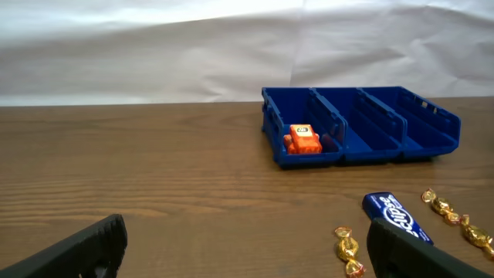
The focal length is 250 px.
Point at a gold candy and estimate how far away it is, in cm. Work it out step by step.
Pixel: (347, 245)
Endpoints: (337, 255), (357, 250)
Apparent span = √((357 − 337)² + (255 − 250)²) = 21 px
True span ≈ 2.2 cm
Depth = focal length × true span ÷ apparent span = 250 × 2.2 ÷ 21 = 26.2 cm
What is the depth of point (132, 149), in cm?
43.7
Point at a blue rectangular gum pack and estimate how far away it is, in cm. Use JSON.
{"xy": [381, 205], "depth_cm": 30.6}
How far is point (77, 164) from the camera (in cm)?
39.7
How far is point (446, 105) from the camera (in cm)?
64.9
